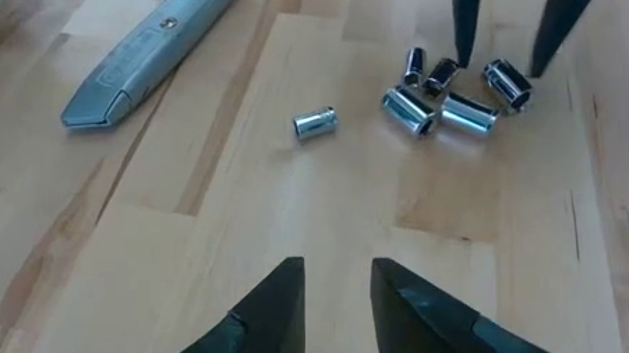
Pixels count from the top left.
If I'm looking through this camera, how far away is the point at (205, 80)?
25.5 centimeters
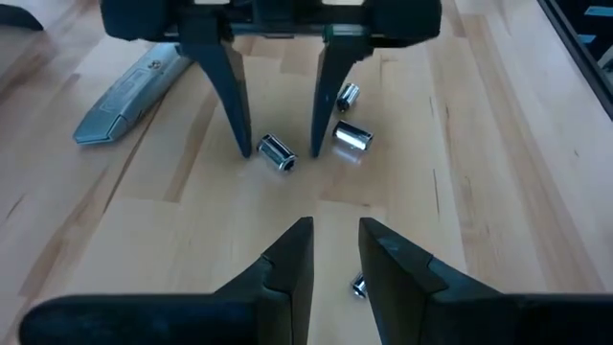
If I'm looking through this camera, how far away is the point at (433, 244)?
18.6 centimeters
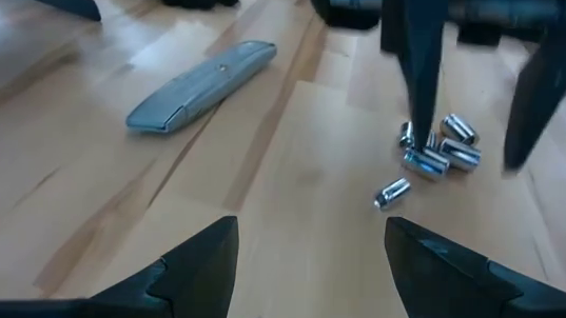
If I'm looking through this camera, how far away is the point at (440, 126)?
26.8 centimeters
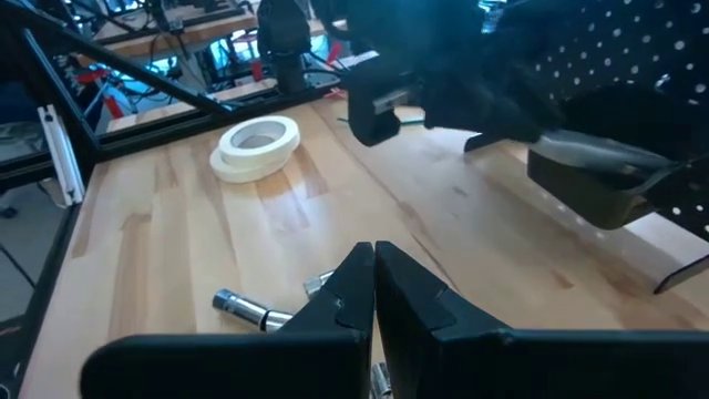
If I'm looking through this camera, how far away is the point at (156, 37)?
160.9 centimeters
